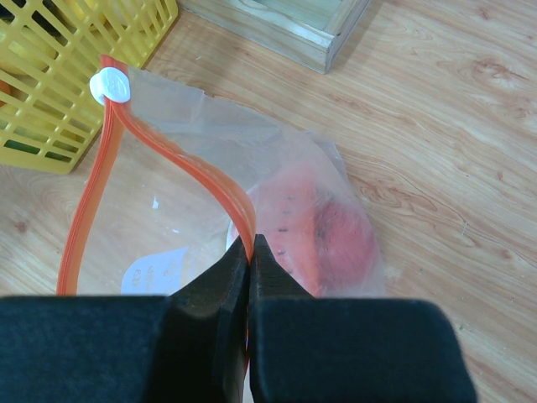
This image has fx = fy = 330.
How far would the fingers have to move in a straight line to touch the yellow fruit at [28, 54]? ~27.0 centimeters
